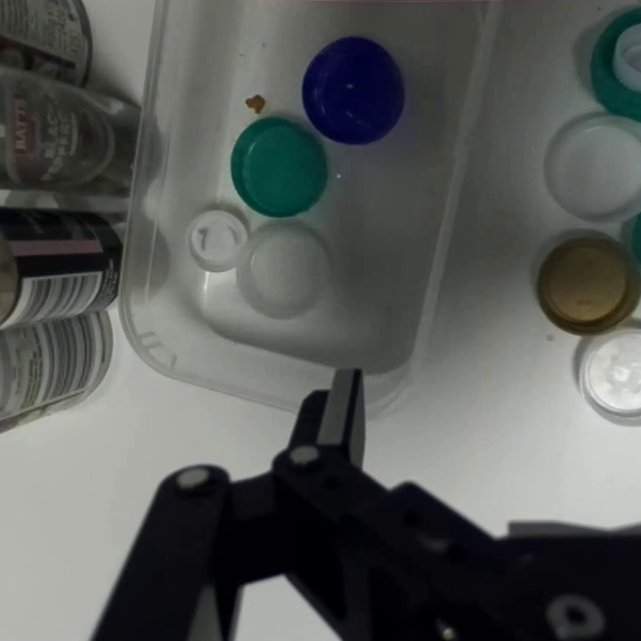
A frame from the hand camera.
[request] Do you know how wide the brown cap near (589, 284) is? (Unit: centimetres) Digits only.
[reply] 4.0
[request] Along the viewing direction, how far away is the small white cap near (217, 239)? (Unit: centimetres) Digits only.
[reply] 26.4
[request] At what distance from the camera does the blue cap near (352, 89) appear? (Unit: centimetres) Digits only.
[reply] 24.4
[request] distance from camera to the brown cap near (589, 284)? (Unit: centimetres) Digits only.
[reply] 24.3
[request] dist the brown cap near (589, 284) to the small white cap near (217, 239)? (Unit: centimetres) Digits only.
[reply] 15.8
